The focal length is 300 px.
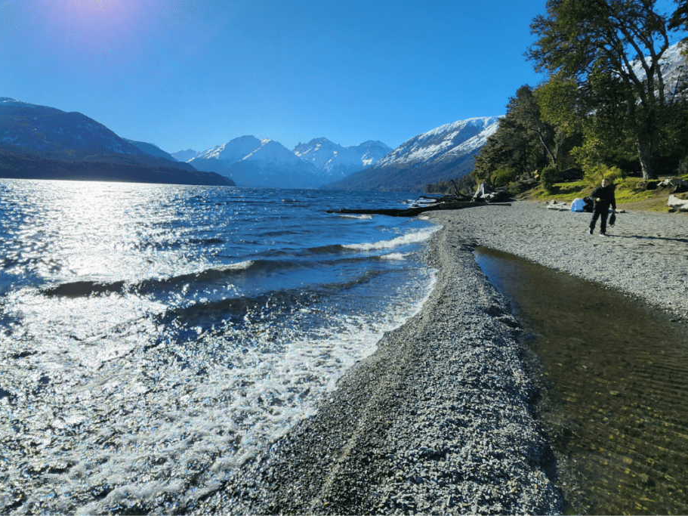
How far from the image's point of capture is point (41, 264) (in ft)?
40.3

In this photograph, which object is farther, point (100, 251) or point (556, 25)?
point (556, 25)

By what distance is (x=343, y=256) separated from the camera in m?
15.9

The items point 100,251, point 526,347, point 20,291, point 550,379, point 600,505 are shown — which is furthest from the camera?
point 100,251

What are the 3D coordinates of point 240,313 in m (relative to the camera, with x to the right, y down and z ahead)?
(-2.91, 1.53, 8.24)

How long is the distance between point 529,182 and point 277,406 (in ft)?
237

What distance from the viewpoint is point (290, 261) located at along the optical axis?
14.2 metres

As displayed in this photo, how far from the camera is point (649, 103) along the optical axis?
81.8ft

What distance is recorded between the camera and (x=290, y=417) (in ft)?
13.8

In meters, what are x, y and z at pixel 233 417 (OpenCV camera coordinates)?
(-1.57, 2.25, 4.19)

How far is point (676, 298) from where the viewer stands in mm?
7829

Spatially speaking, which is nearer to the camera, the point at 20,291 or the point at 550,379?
the point at 550,379

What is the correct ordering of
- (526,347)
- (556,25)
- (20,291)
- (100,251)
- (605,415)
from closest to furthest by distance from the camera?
(605,415) → (526,347) → (20,291) → (100,251) → (556,25)

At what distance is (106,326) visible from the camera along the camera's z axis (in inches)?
273

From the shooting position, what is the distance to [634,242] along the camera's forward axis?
44.9 ft

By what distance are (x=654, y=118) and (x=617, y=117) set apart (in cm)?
231

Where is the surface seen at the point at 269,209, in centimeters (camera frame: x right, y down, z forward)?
(-1182, -756, 4687)

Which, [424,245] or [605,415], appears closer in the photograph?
[605,415]

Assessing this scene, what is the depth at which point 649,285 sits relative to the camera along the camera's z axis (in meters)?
8.83

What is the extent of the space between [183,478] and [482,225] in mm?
26412

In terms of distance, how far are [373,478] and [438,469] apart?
675mm

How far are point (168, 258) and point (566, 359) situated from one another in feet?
50.0

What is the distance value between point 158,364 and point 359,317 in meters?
4.64
